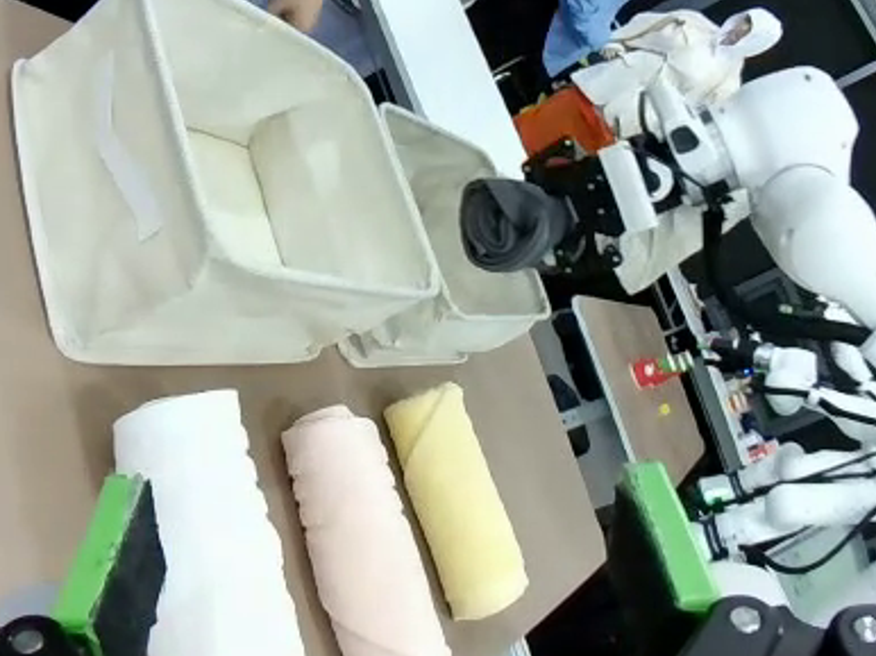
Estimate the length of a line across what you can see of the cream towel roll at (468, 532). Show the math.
Actual size: about 20.7 cm
Endpoints: (419, 396), (497, 611)
Apparent size = sqrt((497 - 419)^2 + (611 - 396)^2) = 229 px
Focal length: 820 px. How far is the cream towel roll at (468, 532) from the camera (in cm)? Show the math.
Depth = focal length * actual size / apparent size = 820 * 20.7 / 229 = 74.1 cm
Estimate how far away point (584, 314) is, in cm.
203.8
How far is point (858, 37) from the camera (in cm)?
332.9
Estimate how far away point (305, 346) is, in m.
0.645
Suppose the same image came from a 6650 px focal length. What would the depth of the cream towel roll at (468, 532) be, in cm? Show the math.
Depth = focal length * actual size / apparent size = 6650 * 20.7 / 229 = 601.1 cm
